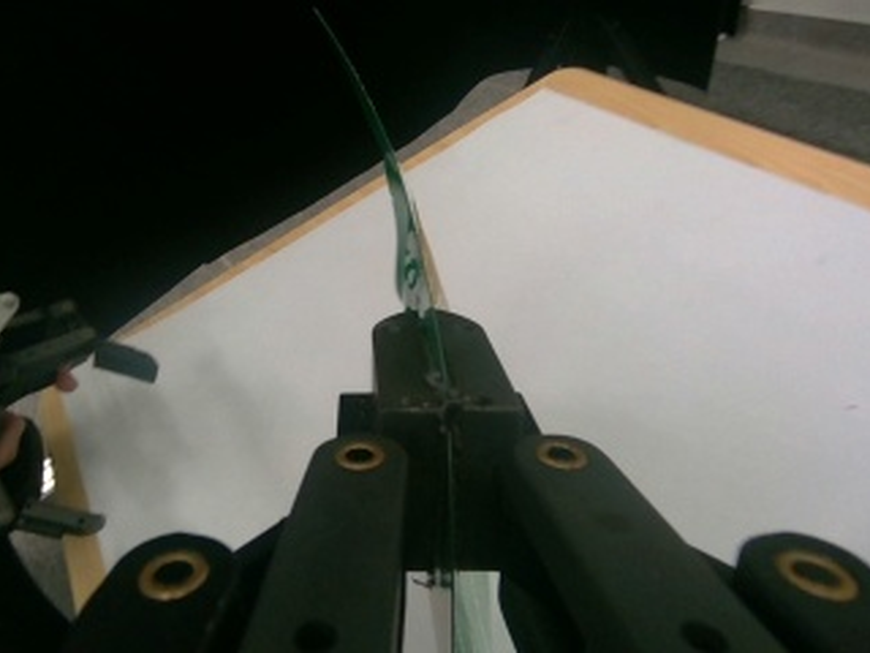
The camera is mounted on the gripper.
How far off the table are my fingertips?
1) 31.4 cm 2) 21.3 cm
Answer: 2
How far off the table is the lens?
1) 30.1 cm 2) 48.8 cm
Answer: 1
